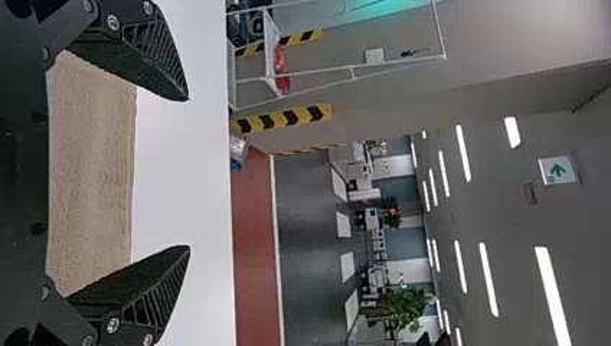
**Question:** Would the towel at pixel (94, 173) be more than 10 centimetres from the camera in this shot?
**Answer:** yes

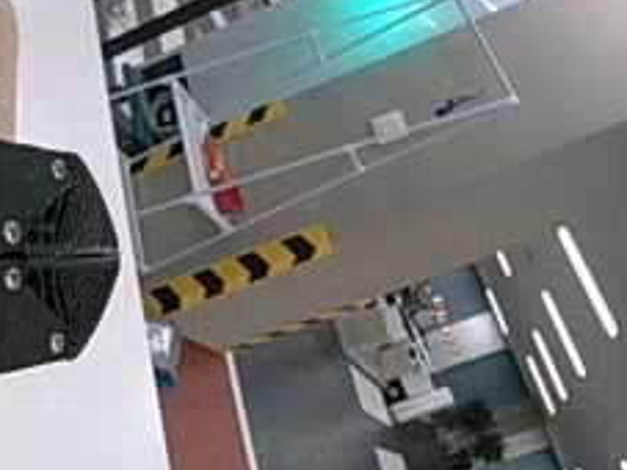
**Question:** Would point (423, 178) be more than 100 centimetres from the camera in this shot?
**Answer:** yes

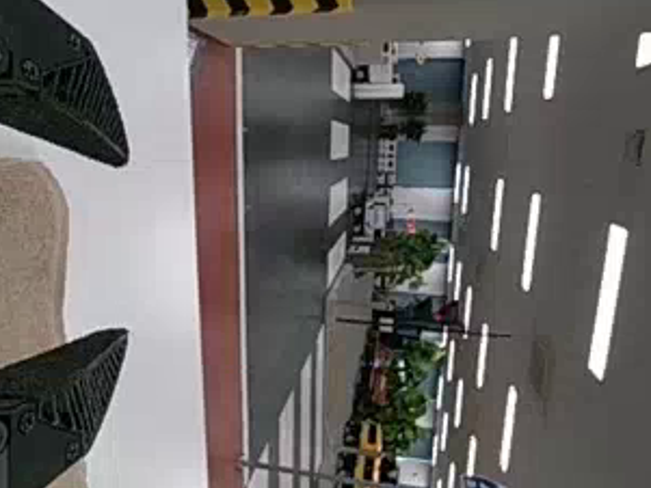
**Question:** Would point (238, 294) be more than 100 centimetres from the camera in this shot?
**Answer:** yes

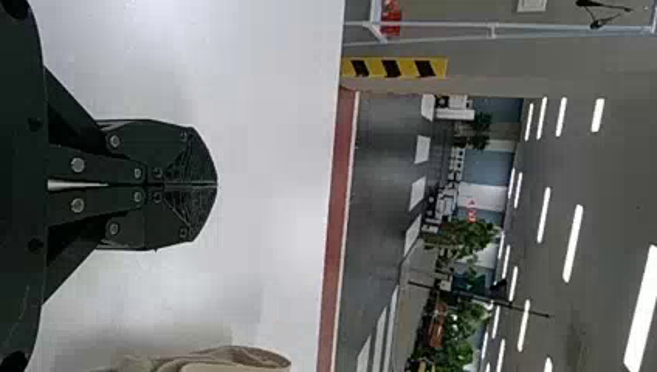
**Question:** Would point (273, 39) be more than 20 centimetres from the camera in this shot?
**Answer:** yes

